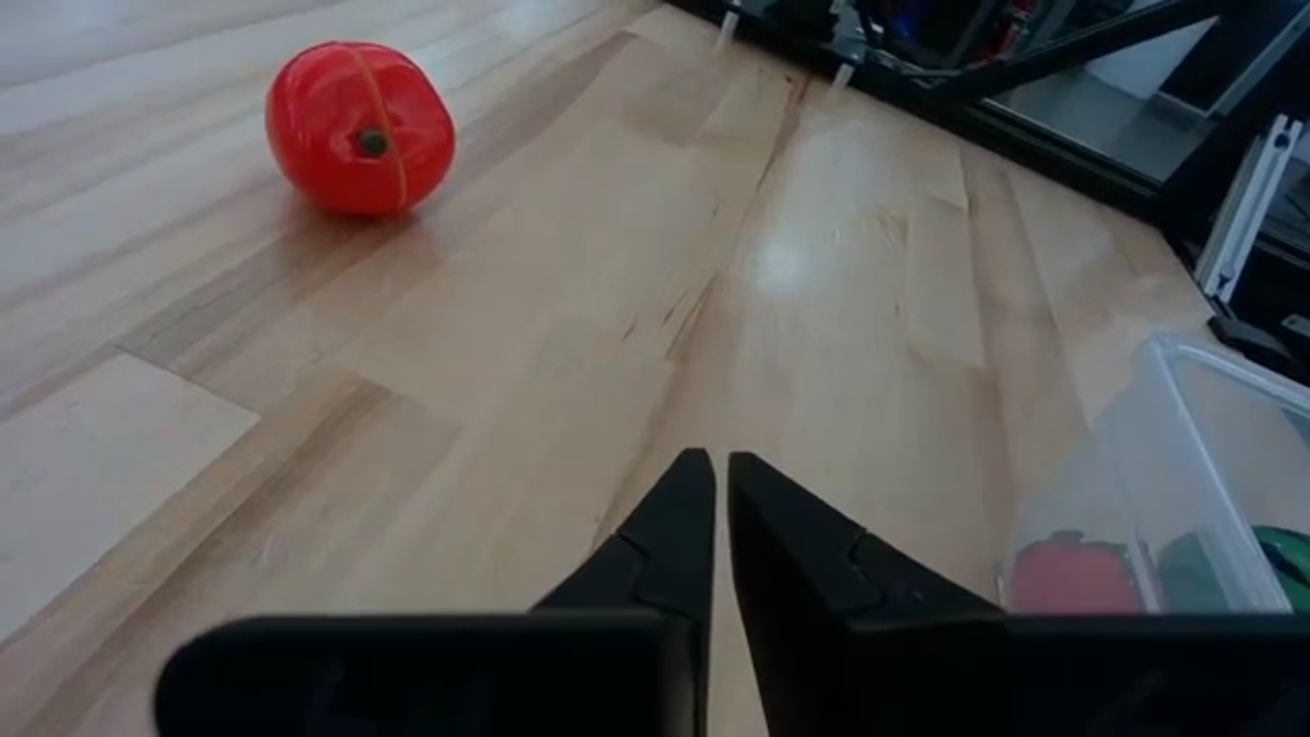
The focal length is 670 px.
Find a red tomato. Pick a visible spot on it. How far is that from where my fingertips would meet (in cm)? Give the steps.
Where the fingertips would meet: pixel (721, 491), depth ≈ 11.0 cm
Red tomato: pixel (357, 119), depth ≈ 21.1 cm
Ahead = object depth - fingertip depth = 21.1 - 11.0 = 10.1 cm
Right of the fingertips ≈ -10.7 cm
Down from the fingertips ≈ -10.1 cm
Straight-line distance = √(ahead² + right² + down²) = √(10.1² + (-10.7)² + (-10.1)²) = 17.8 cm
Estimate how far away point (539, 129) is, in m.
0.34
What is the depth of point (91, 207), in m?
0.21
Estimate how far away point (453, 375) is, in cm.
20.5
